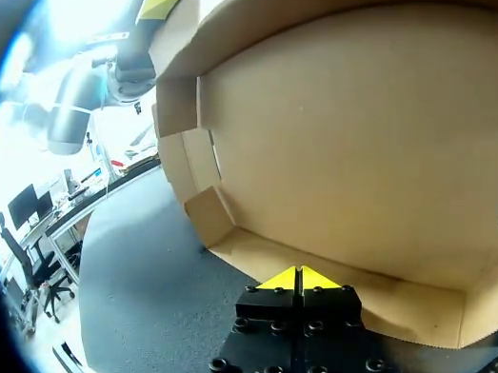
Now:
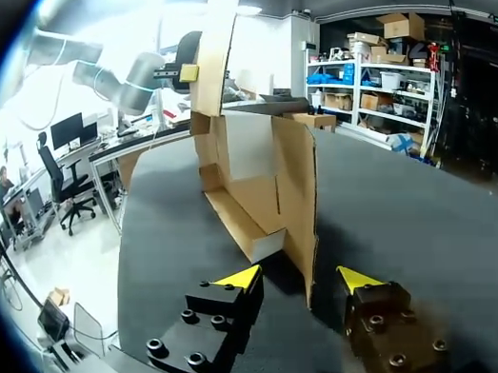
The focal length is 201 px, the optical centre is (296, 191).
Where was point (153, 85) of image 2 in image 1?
[91, 101]
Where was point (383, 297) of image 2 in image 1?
on the gripper
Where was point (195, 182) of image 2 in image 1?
[182, 233]
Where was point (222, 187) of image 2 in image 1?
[239, 229]
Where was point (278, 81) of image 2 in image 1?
hidden
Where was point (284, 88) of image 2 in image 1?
hidden
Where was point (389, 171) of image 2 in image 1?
hidden
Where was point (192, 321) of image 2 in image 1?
on the gripper
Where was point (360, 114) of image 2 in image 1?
hidden
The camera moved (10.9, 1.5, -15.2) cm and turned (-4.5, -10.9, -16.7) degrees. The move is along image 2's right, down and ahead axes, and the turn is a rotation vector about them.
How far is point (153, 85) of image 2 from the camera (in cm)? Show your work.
Same point in image 1: (91, 101)
Lens distortion: too large to triangulate
Estimated depth ~ 36.2 cm
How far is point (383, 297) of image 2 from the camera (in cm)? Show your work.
Same point in image 1: it moves with the camera, so can't triangulate
Estimated depth ~ 7.0 cm
